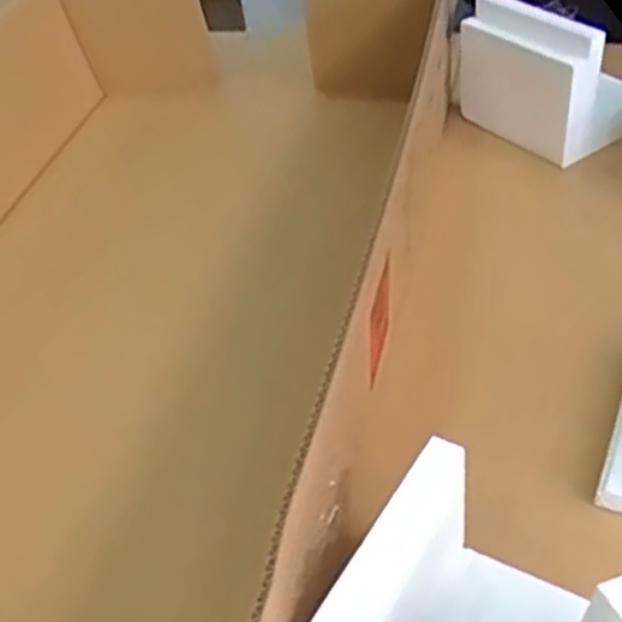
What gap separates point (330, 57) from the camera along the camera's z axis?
103.0 centimetres

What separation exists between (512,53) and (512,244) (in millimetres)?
229

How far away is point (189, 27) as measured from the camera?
3.767 feet

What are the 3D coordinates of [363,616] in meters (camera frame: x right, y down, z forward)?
(0.028, 0.161, 0.446)

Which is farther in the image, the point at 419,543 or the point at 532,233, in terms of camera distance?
the point at 532,233

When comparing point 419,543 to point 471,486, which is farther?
point 471,486

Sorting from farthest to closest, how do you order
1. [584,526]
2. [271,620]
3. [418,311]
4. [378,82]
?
[378,82], [418,311], [584,526], [271,620]

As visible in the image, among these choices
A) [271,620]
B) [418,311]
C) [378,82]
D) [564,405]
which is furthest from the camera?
[378,82]

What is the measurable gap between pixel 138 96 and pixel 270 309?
0.52 m

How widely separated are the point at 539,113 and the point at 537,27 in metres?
0.09

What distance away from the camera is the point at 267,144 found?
1.03 meters

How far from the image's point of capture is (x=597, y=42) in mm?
860

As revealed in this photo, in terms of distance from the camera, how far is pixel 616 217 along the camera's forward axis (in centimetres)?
87.4

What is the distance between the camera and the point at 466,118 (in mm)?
1030

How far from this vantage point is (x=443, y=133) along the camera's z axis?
1.00 meters

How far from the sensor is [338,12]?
997 mm

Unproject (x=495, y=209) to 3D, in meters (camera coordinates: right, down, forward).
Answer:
(0.194, -0.107, 0.901)

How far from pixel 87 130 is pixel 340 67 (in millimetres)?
338

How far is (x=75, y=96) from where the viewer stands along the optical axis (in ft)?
3.66

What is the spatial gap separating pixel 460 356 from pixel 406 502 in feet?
0.90

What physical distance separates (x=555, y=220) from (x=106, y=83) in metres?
0.62

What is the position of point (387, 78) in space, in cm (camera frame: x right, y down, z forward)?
(9.1, -27.5, 102.6)

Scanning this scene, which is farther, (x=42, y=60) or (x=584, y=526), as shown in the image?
(x=42, y=60)
